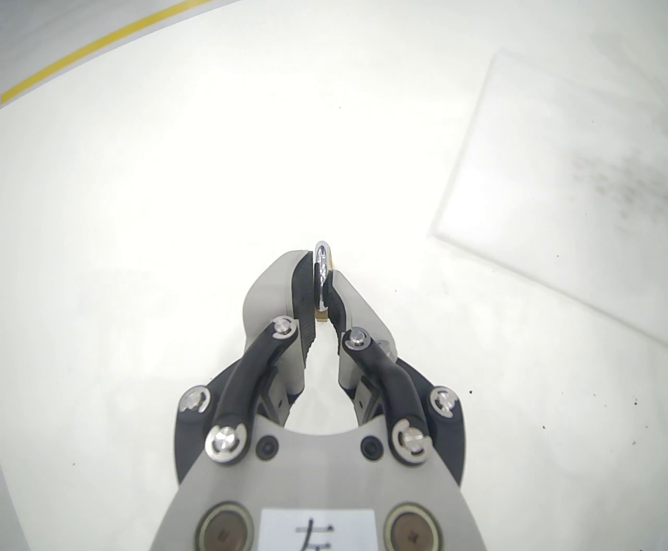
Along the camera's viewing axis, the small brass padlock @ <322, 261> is 5 in out.
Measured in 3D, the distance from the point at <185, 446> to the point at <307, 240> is 6 in.
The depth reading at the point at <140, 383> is 7 in.
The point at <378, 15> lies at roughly 9 in from the camera.
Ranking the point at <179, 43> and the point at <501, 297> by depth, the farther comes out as the point at <179, 43>.
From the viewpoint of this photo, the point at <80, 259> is 7 in away.
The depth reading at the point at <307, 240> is 7 in.
